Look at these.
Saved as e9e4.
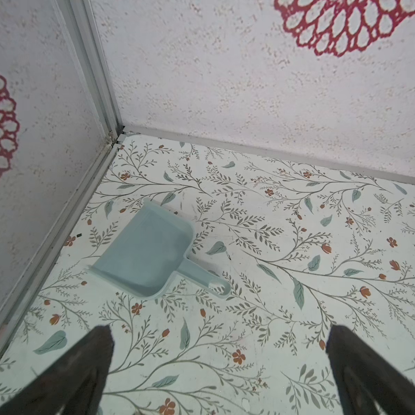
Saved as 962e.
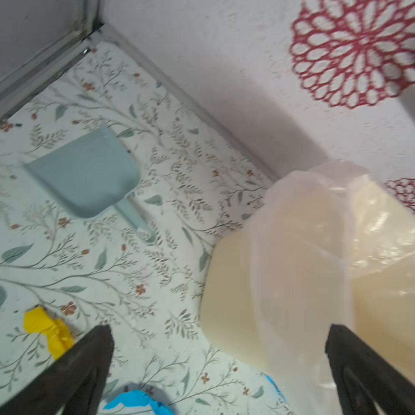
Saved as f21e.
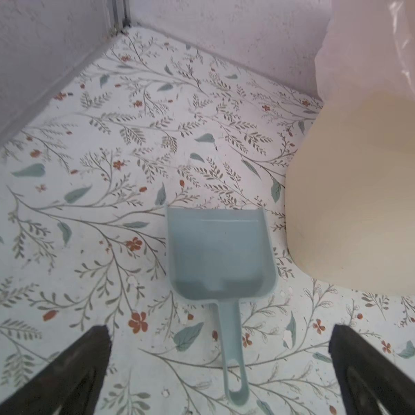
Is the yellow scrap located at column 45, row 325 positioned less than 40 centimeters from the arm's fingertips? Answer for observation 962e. Yes
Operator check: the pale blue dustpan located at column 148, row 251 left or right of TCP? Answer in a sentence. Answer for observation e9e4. In the photo, the pale blue dustpan located at column 148, row 251 is found to the left of the gripper.
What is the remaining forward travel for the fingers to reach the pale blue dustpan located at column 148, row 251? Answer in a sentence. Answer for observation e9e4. Moving straight along its axis, the tool tip reaches the level of the pale blue dustpan located at column 148, row 251 after 21.8 centimeters.
